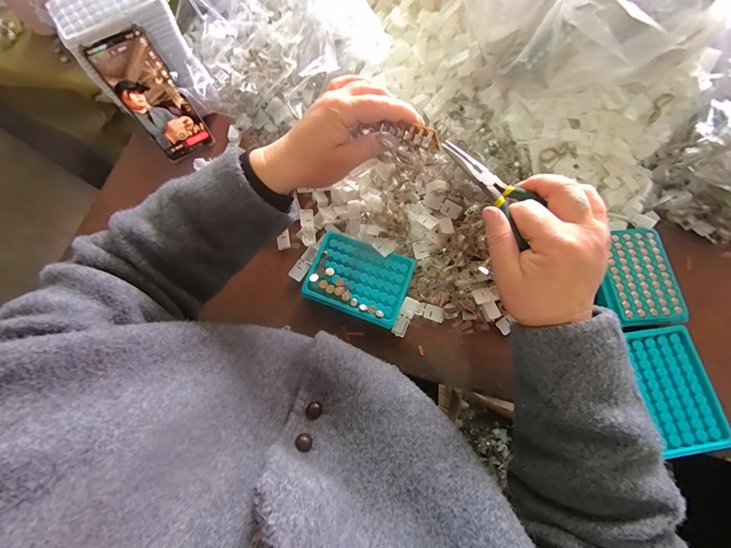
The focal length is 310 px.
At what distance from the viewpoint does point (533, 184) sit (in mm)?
250

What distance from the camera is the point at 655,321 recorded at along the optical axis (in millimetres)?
388

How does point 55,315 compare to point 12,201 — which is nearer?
point 55,315

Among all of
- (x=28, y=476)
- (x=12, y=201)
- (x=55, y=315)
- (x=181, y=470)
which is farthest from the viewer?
(x=12, y=201)

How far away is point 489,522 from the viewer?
0.20 m

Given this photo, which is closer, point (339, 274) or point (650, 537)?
point (650, 537)

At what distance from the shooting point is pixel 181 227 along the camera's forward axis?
0.917ft

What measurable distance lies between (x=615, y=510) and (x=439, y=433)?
0.13 m

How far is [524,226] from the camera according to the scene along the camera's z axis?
0.756 feet

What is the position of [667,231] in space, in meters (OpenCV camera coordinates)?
(0.437, -0.062, 0.447)

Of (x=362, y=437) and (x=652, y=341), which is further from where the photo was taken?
(x=652, y=341)

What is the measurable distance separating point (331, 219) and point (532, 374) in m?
0.32

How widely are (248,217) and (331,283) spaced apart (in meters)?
0.16

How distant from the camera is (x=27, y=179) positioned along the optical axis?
2.519 feet

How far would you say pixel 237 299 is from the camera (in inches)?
17.41

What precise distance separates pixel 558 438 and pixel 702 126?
473mm

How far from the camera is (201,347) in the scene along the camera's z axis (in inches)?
10.47

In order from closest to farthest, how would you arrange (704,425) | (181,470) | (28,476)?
(28,476), (181,470), (704,425)

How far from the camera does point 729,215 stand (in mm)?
416

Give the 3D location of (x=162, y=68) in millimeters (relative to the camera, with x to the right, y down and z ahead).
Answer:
(-275, -279, 418)

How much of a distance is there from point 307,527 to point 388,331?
27.0 centimetres

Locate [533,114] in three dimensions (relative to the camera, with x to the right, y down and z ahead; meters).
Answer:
(0.245, -0.231, 0.449)

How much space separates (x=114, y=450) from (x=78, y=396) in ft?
0.16
